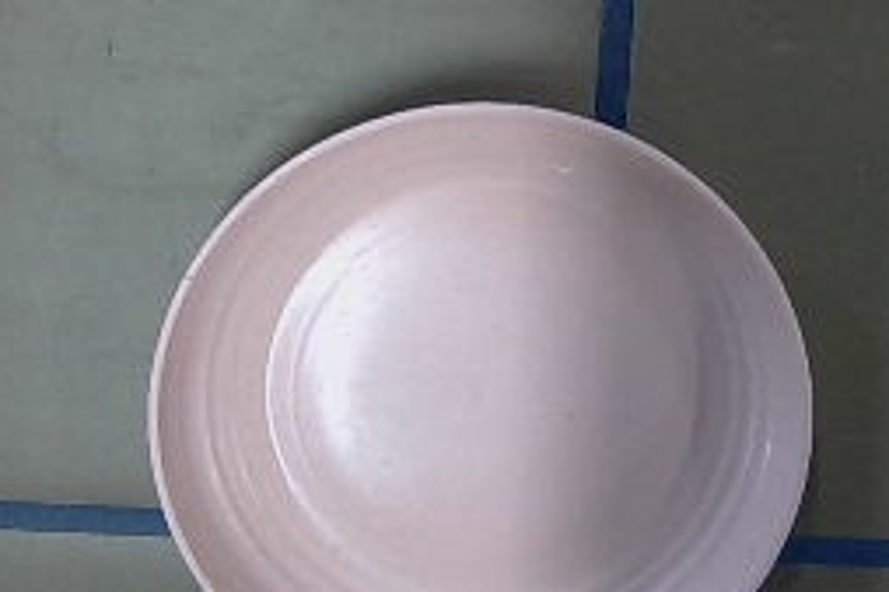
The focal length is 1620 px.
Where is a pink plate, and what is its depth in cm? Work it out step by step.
Location: (481, 390)
Edge pixels: (152, 416), (806, 416)
Size in the image = 806 - 152 = 654 px
Actual size ≈ 20.3 cm
Distance = focal length · actual size / size in the image = 1620 · 20.3 / 654 = 50.3 cm
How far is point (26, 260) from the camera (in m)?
0.51
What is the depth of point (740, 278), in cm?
51.1
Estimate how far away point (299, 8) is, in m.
0.49
